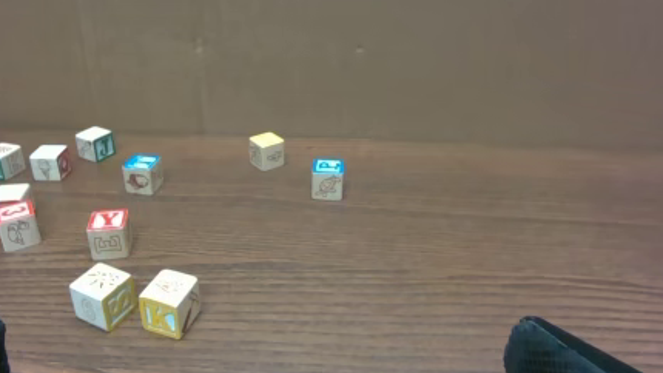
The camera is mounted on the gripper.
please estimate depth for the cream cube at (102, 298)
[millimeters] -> 329 mm.
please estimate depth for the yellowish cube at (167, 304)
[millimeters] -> 322 mm.
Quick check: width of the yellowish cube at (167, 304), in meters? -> It's about 0.045 m across.
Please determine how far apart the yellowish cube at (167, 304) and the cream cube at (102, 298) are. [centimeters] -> I get 4.5 cm.
